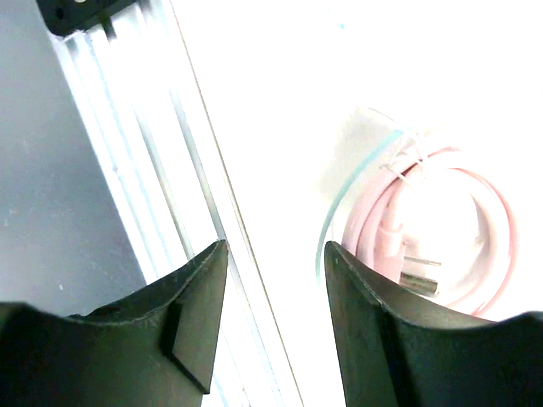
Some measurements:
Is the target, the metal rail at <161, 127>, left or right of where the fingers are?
Left, judging by the image.
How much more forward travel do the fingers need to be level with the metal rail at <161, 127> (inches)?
About 3.4 in along the axis.
